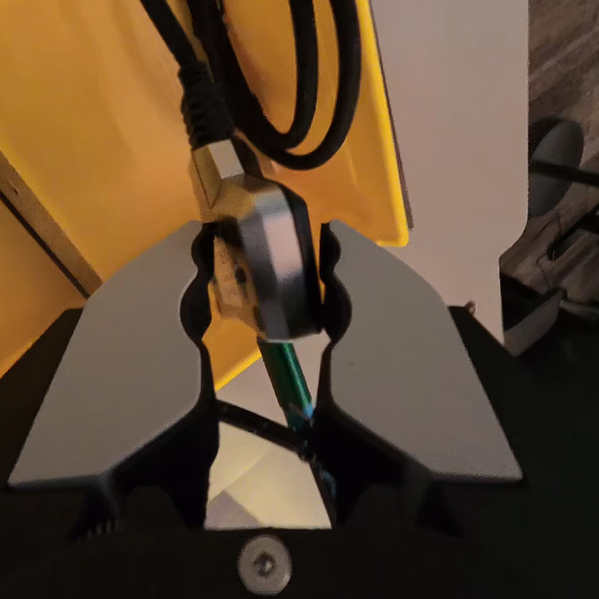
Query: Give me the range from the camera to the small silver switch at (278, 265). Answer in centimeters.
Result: 10.8
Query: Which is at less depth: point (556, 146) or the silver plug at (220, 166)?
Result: silver plug at (220, 166)
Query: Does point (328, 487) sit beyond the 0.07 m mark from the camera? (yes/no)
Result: Yes
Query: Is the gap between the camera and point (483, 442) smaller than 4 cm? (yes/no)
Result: No
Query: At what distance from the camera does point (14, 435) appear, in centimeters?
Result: 6.8
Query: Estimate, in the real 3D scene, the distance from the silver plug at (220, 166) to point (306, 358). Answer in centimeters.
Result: 28.8
